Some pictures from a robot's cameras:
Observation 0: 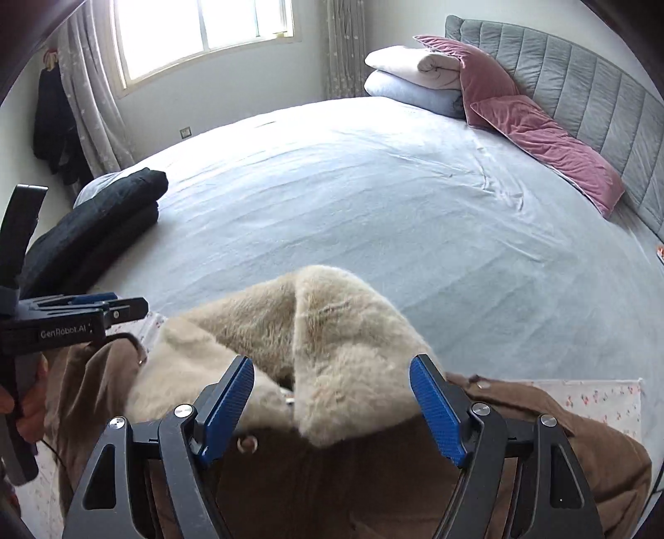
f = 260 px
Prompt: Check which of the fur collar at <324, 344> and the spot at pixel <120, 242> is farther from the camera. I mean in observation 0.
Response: the spot at pixel <120, 242>

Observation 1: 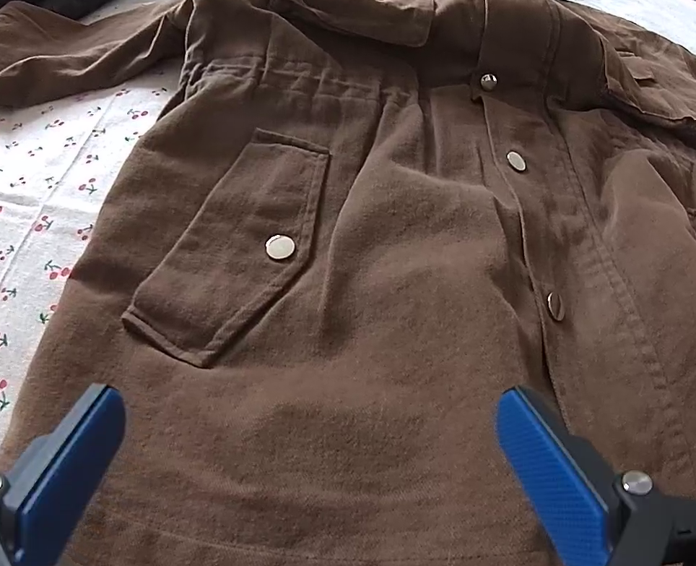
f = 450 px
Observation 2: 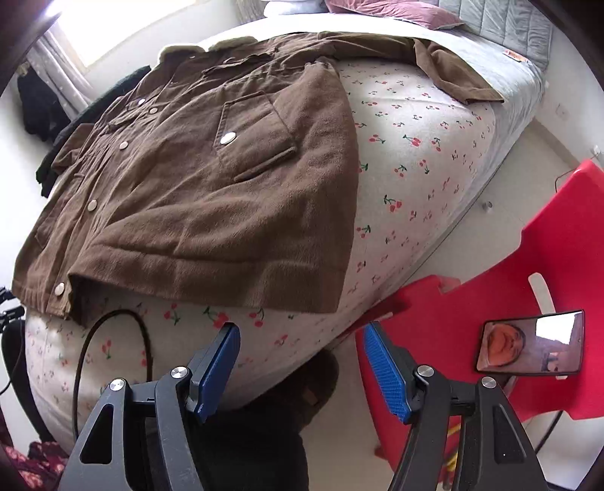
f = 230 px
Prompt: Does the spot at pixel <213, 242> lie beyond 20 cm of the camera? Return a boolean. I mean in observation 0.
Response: true

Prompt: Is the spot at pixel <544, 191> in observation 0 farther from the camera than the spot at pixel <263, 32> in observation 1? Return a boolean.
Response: true

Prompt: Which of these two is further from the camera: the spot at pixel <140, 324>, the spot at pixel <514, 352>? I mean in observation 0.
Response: the spot at pixel <140, 324>

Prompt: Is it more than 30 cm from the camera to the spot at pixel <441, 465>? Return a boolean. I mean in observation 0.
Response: false

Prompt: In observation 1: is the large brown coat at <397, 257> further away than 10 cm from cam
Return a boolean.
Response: true

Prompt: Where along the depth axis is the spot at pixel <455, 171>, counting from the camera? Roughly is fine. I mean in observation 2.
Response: 21 cm

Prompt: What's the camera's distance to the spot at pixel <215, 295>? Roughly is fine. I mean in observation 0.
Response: 31 cm

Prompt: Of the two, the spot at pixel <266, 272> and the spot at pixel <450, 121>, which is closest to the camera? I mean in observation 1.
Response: the spot at pixel <266, 272>

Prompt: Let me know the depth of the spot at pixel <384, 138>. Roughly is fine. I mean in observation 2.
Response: 19 cm

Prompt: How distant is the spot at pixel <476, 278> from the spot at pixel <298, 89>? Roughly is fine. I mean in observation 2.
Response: 36 cm

